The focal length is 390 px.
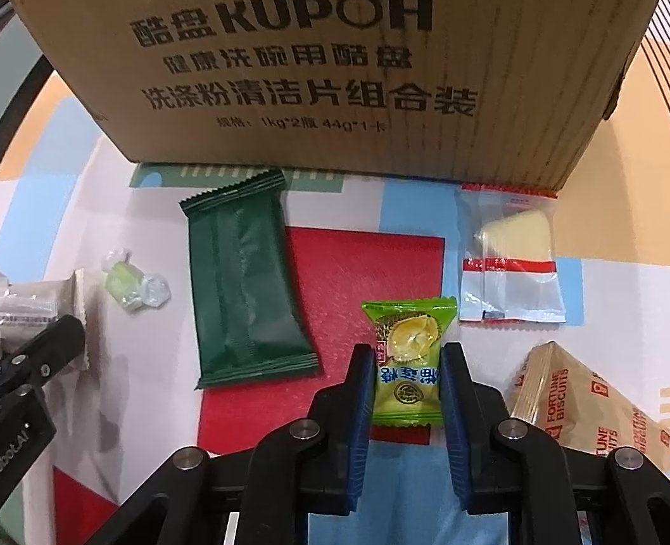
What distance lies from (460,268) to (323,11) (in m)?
0.113

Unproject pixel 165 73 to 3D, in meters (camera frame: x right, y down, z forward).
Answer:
(-0.069, -0.074, 0.128)

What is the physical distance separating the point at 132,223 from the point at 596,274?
24.0 cm

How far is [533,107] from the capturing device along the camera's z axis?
0.352 feet

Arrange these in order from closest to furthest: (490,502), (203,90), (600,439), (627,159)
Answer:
(490,502) < (600,439) < (203,90) < (627,159)

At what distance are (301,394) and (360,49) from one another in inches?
5.04

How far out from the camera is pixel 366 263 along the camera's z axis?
0.166 metres

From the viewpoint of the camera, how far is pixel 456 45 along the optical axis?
0.094 metres

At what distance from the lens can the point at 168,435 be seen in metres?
0.159

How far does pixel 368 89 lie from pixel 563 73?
6.4cm

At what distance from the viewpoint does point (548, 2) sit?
7.0 centimetres

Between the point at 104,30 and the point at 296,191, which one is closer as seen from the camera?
the point at 104,30

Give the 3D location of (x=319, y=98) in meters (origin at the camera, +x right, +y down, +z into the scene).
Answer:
(-0.007, -0.062, 0.130)

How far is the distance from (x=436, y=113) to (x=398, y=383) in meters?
0.091

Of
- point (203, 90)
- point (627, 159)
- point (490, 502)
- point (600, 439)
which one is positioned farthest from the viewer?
point (627, 159)

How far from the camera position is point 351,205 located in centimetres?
17.7

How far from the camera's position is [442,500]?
12.9 centimetres

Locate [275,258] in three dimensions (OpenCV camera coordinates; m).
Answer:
(-0.025, -0.006, 0.165)

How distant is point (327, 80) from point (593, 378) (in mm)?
137

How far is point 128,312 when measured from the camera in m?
0.184

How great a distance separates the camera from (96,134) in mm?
241

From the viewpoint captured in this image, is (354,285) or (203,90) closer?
(203,90)

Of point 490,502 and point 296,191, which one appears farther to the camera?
point 296,191
